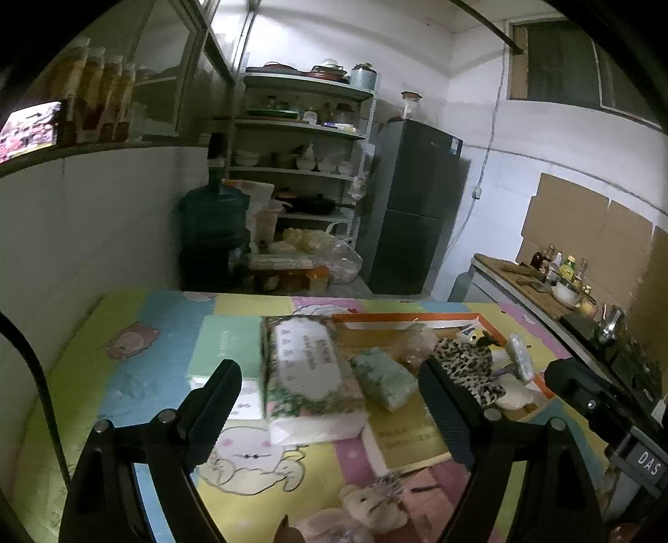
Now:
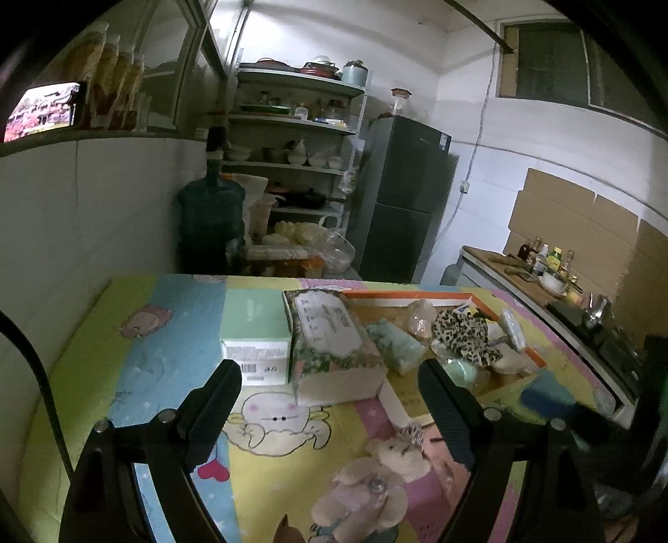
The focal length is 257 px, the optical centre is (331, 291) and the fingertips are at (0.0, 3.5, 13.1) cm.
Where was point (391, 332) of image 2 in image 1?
[382, 364]
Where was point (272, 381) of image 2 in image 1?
[247, 415]
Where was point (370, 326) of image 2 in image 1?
[358, 358]
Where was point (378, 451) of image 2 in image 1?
[347, 503]
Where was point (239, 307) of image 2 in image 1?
[213, 339]
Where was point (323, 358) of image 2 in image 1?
[295, 401]
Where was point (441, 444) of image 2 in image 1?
[421, 494]
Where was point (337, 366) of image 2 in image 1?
[309, 411]
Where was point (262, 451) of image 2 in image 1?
[231, 488]
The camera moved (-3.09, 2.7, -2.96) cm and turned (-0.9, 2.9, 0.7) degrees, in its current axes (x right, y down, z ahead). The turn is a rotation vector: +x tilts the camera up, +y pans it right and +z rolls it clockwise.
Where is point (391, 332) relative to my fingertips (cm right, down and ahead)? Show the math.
Same point in image 1: (382, 364)
Lens distortion: too large to triangulate
Estimated depth: about 31.3 cm
Right of the camera: about 7.5 cm
Down from the camera: about 5.1 cm
From the fingertips = (right, down, depth) - fingertips = (7.5, 5.1, 31.3) - (0.0, 3.5, 13.1) = (7.5, 1.6, 18.2) cm
Is that point where the fingertips would close? no
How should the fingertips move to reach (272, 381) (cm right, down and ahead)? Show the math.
Same point in image 1: (247, 415)
Lens distortion: too large to triangulate
Estimated depth: about 24.3 cm
Right of the camera: about -6.0 cm
Down from the camera: about 9.0 cm
From the fingertips = (right, down, depth) - fingertips = (-6.0, 9.0, 24.3) - (0.0, 3.5, 13.1) = (-6.0, 5.5, 11.2) cm
Is that point where the fingertips would close? no
